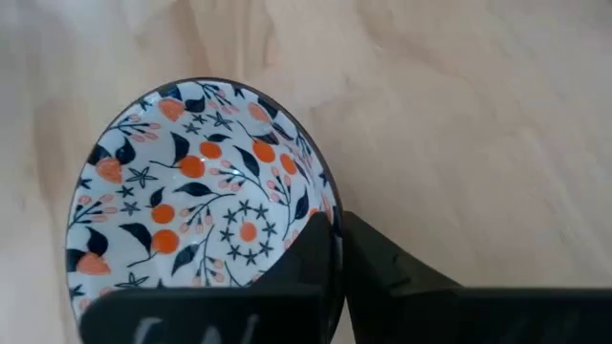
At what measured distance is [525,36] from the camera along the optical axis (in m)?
0.15

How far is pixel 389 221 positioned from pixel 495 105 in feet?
0.25

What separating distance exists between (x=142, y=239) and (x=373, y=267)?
0.12 m

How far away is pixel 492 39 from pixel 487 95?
0.03m

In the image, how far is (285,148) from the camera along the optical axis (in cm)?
12.7

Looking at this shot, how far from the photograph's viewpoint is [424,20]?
0.532ft

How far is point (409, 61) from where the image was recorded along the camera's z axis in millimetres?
160

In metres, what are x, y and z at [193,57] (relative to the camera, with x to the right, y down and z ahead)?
(-0.072, -0.074, 0.194)

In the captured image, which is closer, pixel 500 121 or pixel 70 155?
pixel 500 121

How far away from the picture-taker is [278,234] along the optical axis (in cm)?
13.6

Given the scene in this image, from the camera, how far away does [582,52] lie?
0.14 metres

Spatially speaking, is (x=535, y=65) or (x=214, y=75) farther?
(x=214, y=75)

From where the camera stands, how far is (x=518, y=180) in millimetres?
139

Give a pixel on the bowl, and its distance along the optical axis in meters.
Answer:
[191, 229], 0.145 meters

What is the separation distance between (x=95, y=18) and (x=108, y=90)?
0.06 meters

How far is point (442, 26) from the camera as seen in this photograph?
0.522 ft

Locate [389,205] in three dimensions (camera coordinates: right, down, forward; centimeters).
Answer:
(3.9, 1.5, 15.0)
